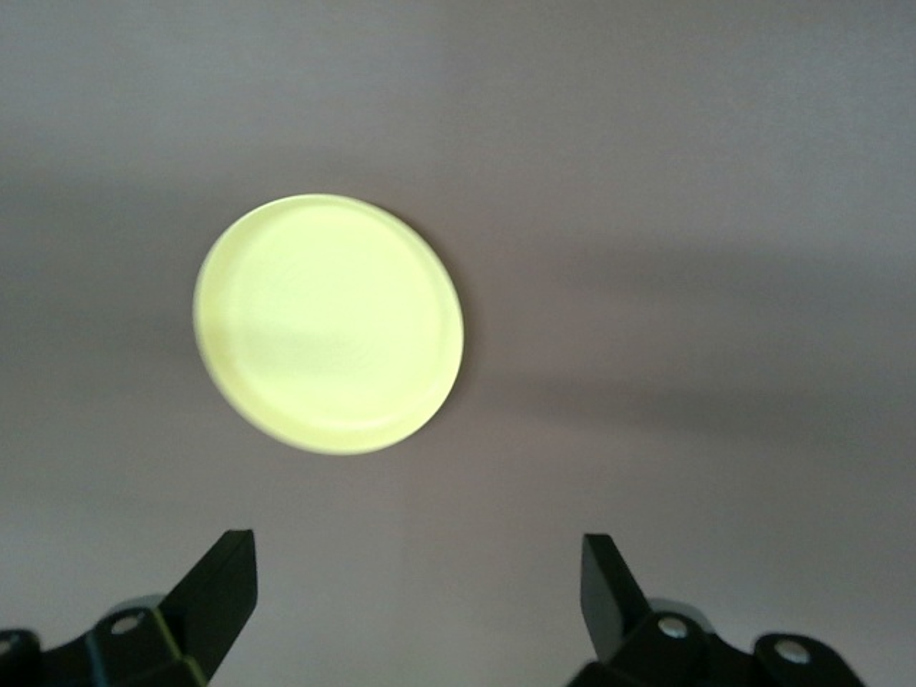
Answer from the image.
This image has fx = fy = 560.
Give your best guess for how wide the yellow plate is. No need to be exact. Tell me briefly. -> The yellow plate: about 7in.
